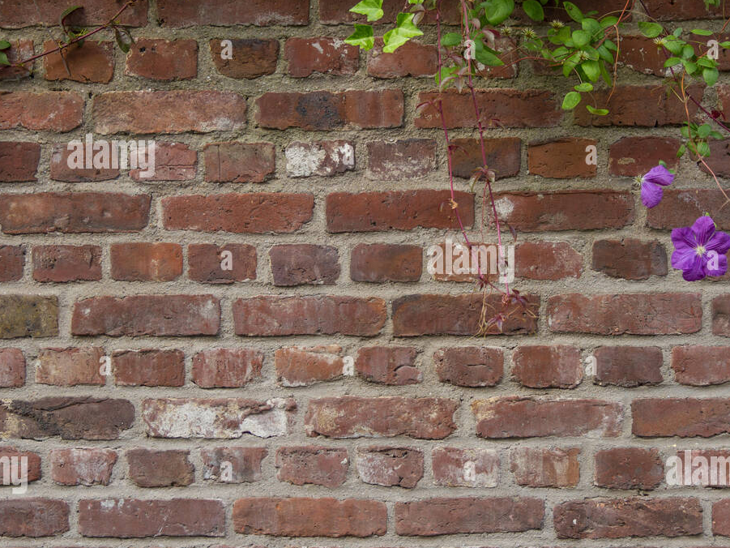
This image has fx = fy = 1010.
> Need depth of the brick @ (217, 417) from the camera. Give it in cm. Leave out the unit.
134.4
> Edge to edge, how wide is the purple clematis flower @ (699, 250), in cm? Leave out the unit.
8.2
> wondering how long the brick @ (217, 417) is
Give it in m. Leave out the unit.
0.203
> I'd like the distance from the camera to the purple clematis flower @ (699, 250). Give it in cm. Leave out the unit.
127.1
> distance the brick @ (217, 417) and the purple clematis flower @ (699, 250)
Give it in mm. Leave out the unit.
669
